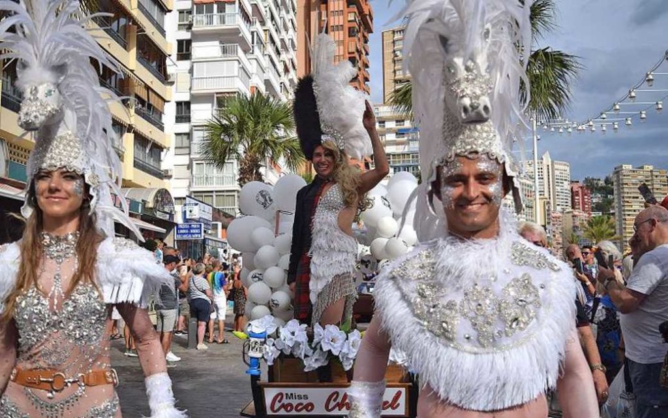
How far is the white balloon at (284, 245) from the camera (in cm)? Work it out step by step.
Endpoints: (283, 234), (283, 254)
True span ≈ 22.1 cm
Span in pixels = 254 - 234 = 20 px
Focal length ≈ 620 px
Depth = focal length · true span / span in pixels = 620 · 22.1 / 20 = 685.1 cm
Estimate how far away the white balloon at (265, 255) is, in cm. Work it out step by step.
Endpoints: (254, 257), (280, 257)
True span ≈ 27.9 cm
Span in pixels = 280 - 254 = 26 px
Depth = focal length · true span / span in pixels = 620 · 27.9 / 26 = 665.3 cm
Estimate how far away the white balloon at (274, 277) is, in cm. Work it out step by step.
Endpoints: (262, 277), (285, 277)
True span ≈ 23.6 cm
Span in pixels = 285 - 262 = 23 px
Depth = focal length · true span / span in pixels = 620 · 23.6 / 23 = 636.2 cm
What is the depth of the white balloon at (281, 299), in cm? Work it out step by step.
Endpoints: (269, 301), (290, 301)
True span ≈ 19.1 cm
Span in pixels = 290 - 269 = 21 px
Depth = focal length · true span / span in pixels = 620 · 19.1 / 21 = 563.9 cm
